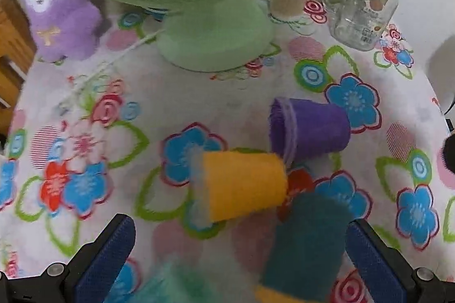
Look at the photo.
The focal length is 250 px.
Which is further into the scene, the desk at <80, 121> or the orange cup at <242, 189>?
desk
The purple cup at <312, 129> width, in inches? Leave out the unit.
2.3
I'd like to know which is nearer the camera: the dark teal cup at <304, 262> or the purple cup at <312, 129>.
dark teal cup
